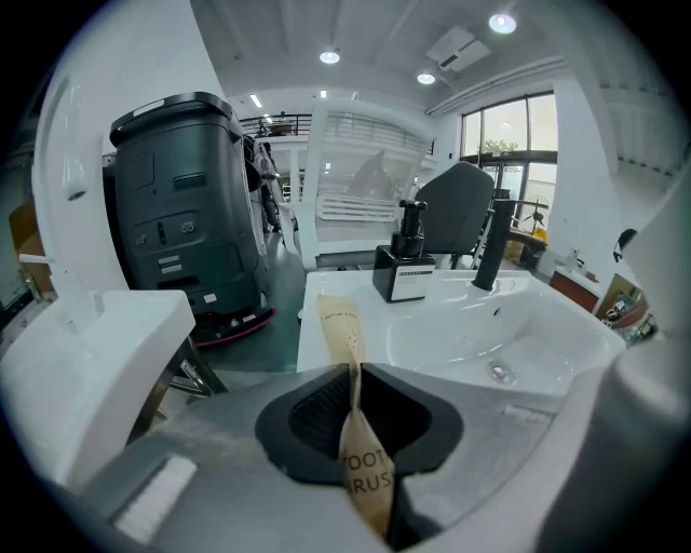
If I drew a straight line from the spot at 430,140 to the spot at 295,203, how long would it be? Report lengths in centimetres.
about 53.4cm
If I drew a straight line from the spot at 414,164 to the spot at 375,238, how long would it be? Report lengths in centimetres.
about 32.8cm
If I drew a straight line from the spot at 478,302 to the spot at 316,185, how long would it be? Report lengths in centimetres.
about 52.3cm
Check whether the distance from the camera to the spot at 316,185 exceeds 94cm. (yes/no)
no
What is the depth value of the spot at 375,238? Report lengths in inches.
about 24.2in
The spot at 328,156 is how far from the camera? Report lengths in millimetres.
about 418mm
